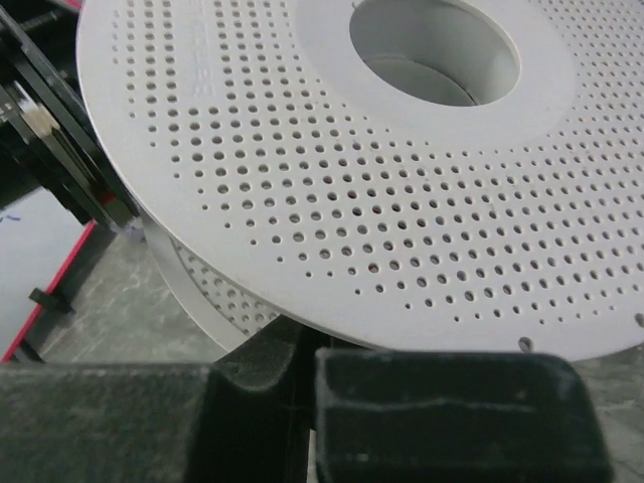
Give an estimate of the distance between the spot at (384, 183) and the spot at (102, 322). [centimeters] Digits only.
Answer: 44.4
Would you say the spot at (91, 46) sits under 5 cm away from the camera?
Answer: no
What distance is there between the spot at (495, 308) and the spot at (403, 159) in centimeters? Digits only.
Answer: 4.0
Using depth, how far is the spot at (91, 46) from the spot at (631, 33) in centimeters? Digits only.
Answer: 16.4
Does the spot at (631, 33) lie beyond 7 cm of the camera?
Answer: yes
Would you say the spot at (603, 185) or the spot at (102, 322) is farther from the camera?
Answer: spot at (102, 322)
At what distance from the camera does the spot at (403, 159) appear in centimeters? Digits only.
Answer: 10.2
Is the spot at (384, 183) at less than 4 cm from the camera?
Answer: no
